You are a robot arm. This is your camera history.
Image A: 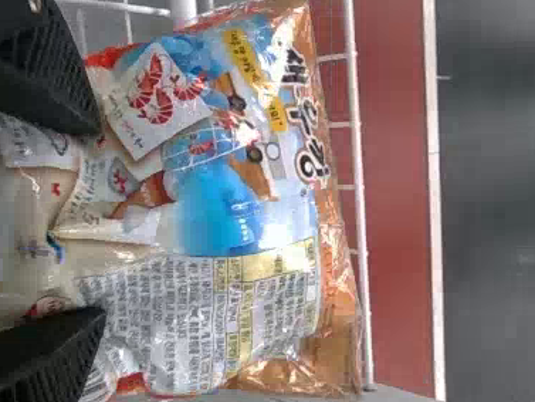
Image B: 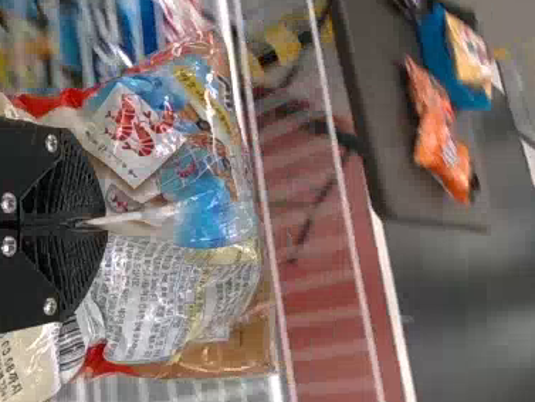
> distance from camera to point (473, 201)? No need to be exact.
5 feet
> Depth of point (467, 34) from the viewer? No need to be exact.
5 feet
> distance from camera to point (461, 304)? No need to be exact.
11 feet
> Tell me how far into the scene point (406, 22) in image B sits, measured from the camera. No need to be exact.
5 feet
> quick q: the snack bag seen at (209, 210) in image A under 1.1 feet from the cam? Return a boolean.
true
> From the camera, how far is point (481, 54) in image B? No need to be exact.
5 feet
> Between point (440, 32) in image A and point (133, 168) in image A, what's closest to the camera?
point (133, 168) in image A
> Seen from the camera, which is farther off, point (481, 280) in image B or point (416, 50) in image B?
point (481, 280) in image B
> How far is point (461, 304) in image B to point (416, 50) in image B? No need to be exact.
7 feet
